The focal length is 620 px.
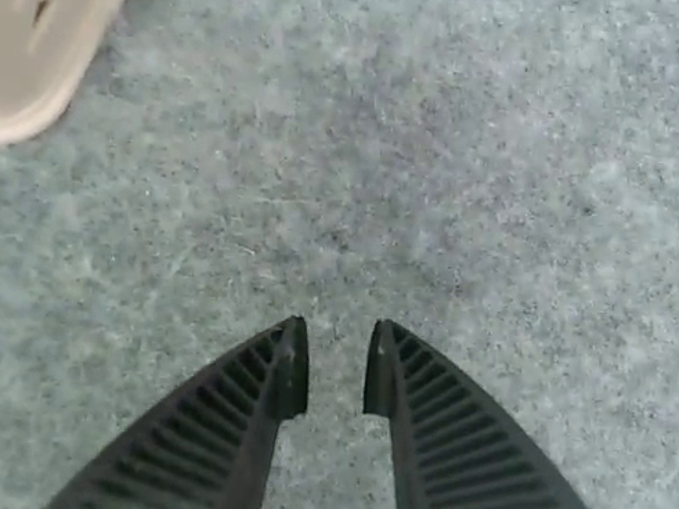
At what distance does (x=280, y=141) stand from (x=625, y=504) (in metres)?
0.139

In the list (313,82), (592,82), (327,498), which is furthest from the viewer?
(592,82)

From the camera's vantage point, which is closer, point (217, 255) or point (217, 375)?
point (217, 375)

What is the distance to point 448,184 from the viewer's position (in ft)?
0.599

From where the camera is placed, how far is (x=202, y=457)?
90 mm

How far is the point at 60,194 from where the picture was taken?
0.152 meters

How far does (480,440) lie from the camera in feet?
0.317

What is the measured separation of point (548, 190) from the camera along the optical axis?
192mm

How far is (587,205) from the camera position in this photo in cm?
19.5

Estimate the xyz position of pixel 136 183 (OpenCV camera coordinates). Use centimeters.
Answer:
(-5.1, -1.8, 15.8)

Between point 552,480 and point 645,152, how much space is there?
155mm

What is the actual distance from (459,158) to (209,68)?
0.076 m

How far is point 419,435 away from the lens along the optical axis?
98mm

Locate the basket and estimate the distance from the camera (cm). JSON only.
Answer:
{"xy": [2, 24], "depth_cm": 11.8}

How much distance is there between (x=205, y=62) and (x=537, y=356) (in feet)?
0.406

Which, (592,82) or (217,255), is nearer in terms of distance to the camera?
(217,255)

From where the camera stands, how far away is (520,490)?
0.282ft

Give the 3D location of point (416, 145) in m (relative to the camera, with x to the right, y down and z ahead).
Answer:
(0.023, -0.032, 0.183)
